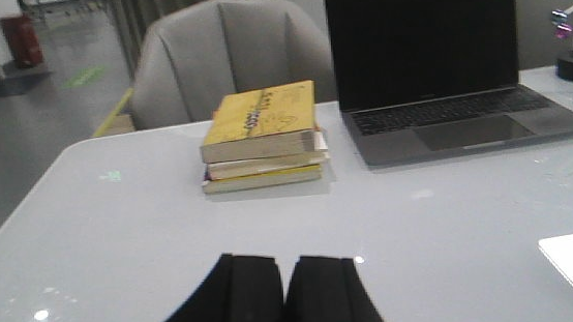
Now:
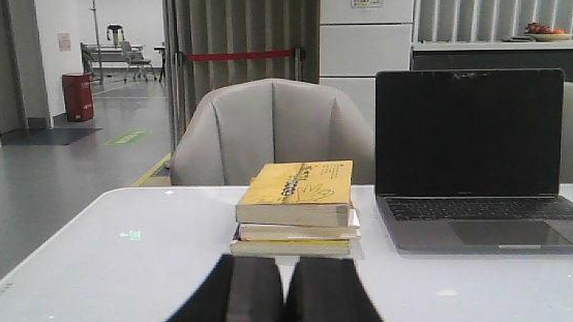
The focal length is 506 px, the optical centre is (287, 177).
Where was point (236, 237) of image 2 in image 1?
[207, 178]
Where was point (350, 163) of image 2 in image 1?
[309, 83]
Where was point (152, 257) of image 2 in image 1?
[126, 211]
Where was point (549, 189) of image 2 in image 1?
[509, 80]
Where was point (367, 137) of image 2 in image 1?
[325, 48]
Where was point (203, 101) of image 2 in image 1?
[149, 35]
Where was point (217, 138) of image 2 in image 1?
[173, 72]
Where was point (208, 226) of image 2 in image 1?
[177, 169]
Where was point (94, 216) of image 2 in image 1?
[60, 177]
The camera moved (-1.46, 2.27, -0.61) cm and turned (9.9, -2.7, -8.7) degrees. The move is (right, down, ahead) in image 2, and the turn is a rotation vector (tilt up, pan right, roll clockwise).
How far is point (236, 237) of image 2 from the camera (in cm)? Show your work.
In image 1: (207, 178)
Lens distortion: small
With the camera's turn undone = (207, 178) rotated by (-9.9, 2.7, 8.7) degrees = (224, 255)
Shift in y = 255 - 237 = 18 px
Pixels from centre = 255 - 177 = 78 px
Depth = (focal length * move down - pixels from centre * move ahead) / shift = (506 * 2.27 - 78 * (-0.61)) / 18 = (1148.62 - (-47.58)) / 18 = 1196.2 / 18 = 66.5 cm
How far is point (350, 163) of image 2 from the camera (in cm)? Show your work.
In image 1: (309, 83)
Lens distortion: small
With the camera's turn undone = (309, 83) rotated by (-9.9, 2.7, 8.7) degrees = (340, 177)
Shift in y = 177 - 163 = 14 px
Pixels from centre = 177 - 177 = 0 px
Depth = (focal length * move down - pixels from centre * move ahead) / shift = (506 * 2.27 - 0 * (-0.61)) / 14 = (1148.62 - 0) / 14 = 1148.62 / 14 = 82.0 cm
